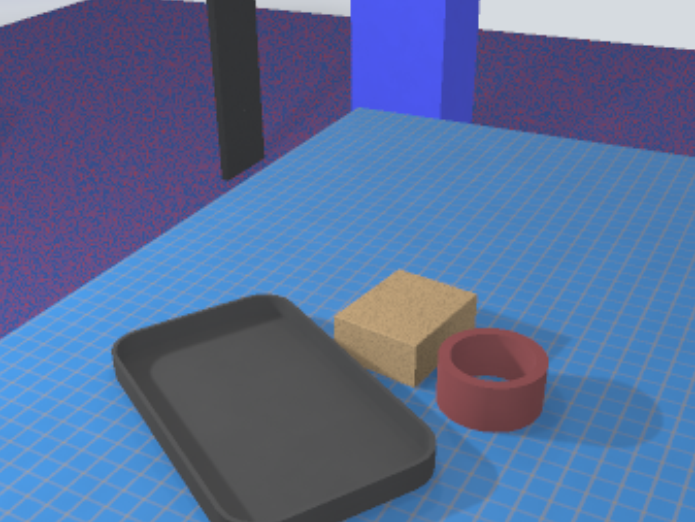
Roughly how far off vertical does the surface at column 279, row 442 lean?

~90 deg

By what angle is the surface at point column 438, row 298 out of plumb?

~90 deg

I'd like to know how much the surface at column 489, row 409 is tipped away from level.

~90 deg

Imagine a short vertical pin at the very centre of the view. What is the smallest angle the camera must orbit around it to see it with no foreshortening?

~28 deg

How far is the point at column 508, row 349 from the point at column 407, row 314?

~102 mm

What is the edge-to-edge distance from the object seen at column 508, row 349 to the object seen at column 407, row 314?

~16 mm

